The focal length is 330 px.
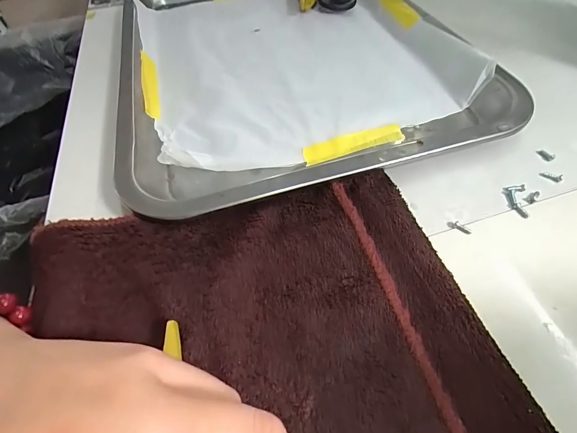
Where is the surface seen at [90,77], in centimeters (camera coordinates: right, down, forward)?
(-18.8, -13.2, 30.7)

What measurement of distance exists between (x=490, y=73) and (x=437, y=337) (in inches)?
7.44

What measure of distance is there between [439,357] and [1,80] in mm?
744

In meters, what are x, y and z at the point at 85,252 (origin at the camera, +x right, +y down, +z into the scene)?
(-0.098, 0.017, 0.160)

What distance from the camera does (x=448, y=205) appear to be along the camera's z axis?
0.608 ft

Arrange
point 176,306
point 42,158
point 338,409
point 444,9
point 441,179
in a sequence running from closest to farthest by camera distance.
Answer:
point 338,409, point 176,306, point 441,179, point 444,9, point 42,158

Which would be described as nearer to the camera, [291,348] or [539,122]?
[291,348]

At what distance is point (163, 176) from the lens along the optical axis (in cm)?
20.7

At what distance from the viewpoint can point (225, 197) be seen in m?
0.171

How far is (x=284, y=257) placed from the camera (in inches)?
6.49

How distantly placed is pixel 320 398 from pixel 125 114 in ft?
0.661

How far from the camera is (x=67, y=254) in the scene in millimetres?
156

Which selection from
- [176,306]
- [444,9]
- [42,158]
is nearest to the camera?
[176,306]

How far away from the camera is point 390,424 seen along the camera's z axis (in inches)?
4.82

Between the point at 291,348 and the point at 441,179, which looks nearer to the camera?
the point at 291,348

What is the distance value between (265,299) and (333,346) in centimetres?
3.6

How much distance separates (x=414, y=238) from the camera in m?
0.161

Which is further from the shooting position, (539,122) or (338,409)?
(539,122)

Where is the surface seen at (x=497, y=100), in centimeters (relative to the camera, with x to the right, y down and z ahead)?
(14.0, -7.8, 21.3)

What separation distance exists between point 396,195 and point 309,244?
0.188ft

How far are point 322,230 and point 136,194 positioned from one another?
10.1cm

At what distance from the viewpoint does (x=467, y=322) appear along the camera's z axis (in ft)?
0.452

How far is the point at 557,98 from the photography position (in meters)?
0.231
